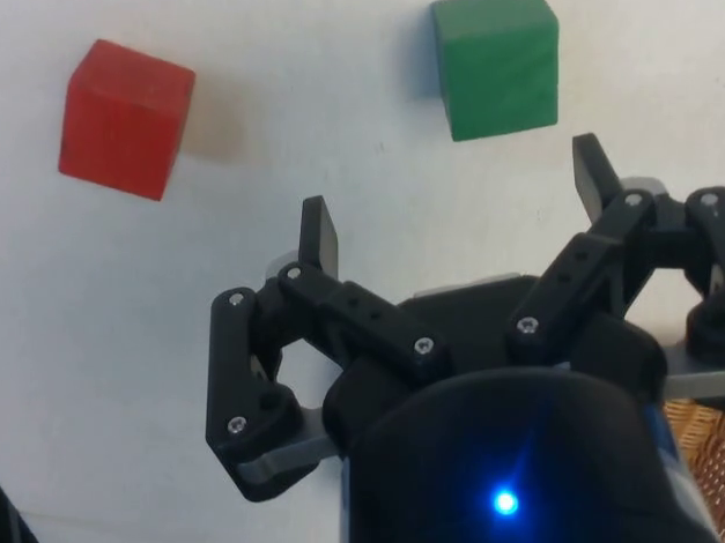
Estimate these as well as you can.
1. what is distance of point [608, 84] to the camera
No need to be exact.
Approximately 37 centimeters.
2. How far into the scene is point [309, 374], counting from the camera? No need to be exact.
The depth is 50 centimeters.
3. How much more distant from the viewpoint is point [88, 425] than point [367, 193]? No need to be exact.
12 centimeters farther.
